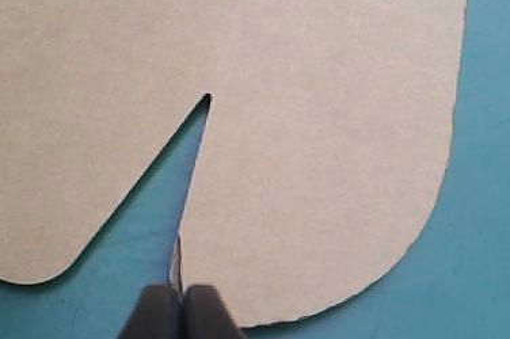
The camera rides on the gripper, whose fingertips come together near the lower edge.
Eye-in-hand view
| hand lateral shift for the lid at (80, 41) | 4.0 cm left |
| the lid at (80, 41) vert. offset from the gripper axis, wrist cam | 1.9 cm up |
| forward gripper travel left to the lid at (80, 41) | 17.8 cm |
